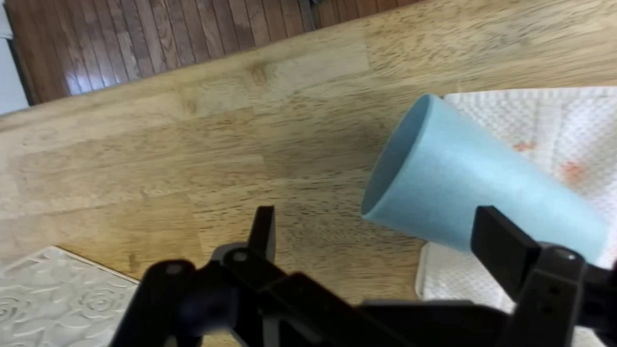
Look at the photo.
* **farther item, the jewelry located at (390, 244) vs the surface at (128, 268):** no jewelry in view
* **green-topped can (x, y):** not visible
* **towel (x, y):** (574, 122)
